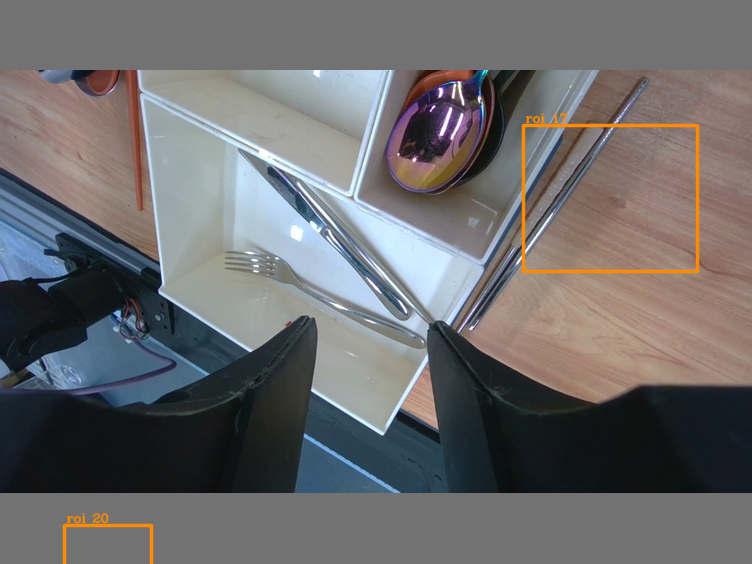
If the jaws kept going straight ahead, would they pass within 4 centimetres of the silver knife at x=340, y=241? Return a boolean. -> False
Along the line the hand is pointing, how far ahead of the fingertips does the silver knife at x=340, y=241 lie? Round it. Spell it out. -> Thirteen centimetres
